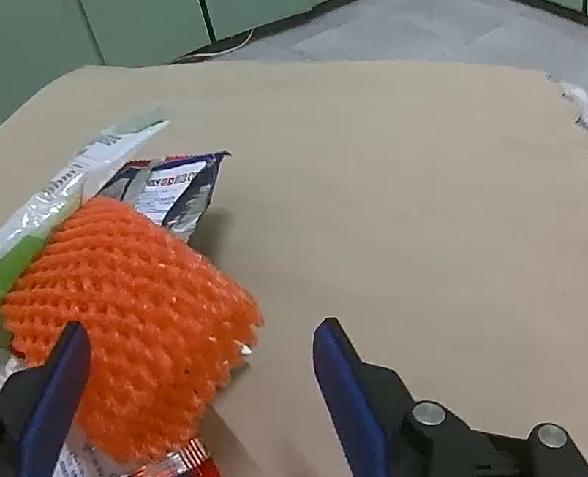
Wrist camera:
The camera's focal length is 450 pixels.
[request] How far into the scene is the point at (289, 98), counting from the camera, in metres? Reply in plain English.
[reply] Measured from the camera, the point at (289, 98) is 0.343 metres away.
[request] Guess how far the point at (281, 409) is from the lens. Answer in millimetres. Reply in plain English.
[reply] The camera sees the point at (281, 409) at a depth of 179 millimetres.
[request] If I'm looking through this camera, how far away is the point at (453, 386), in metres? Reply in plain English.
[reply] From where the picture was taken, the point at (453, 386) is about 0.173 metres away.
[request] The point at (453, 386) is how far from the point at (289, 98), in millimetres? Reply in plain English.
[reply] The distance from the point at (289, 98) to the point at (453, 386) is 251 millimetres.
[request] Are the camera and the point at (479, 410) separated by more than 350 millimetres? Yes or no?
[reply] no
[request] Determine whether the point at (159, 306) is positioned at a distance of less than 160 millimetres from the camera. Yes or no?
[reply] yes
